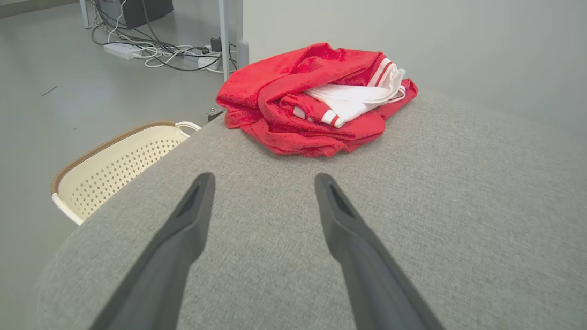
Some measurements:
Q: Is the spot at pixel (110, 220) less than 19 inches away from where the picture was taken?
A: Yes.
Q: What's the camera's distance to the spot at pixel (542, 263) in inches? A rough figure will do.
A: 7
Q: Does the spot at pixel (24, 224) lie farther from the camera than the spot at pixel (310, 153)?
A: Yes.
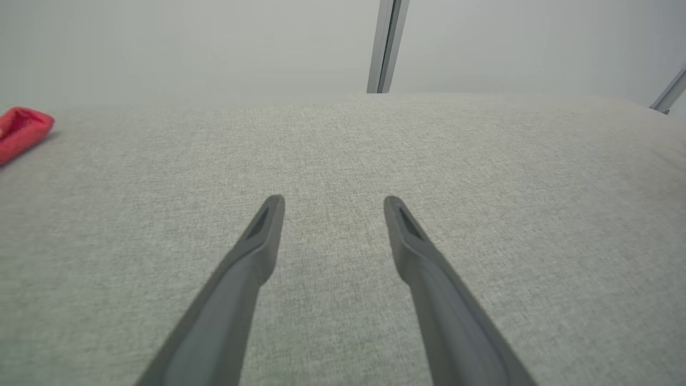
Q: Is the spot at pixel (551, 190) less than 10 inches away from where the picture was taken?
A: Yes.
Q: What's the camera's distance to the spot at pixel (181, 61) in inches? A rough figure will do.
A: 20
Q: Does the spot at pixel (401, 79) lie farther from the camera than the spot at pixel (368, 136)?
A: Yes.
